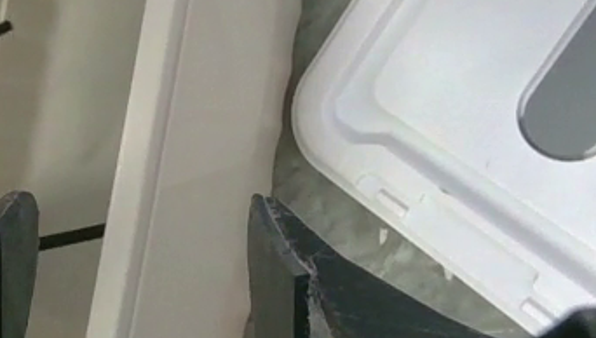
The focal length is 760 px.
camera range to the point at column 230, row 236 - 0.338m.
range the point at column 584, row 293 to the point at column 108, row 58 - 0.273m.
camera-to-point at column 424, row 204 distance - 0.339m.
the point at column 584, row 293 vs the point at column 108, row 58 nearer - The point at column 584, row 293.
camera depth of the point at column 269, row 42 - 0.345m.
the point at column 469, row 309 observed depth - 0.342m.
